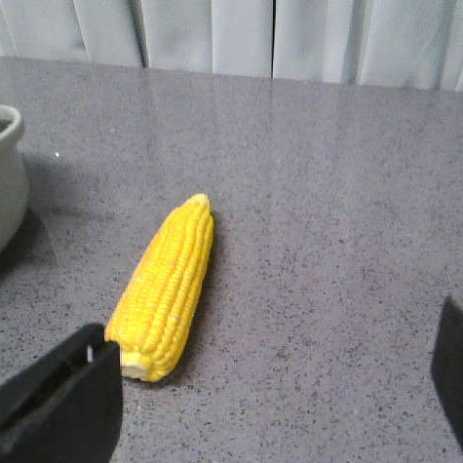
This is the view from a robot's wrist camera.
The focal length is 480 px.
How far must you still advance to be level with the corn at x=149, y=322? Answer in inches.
It's 6.3 in.
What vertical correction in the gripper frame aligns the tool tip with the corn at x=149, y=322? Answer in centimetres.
It's 9.2 cm down in the gripper's frame.
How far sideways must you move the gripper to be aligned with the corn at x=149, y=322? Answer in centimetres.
7.6 cm left, roughly.
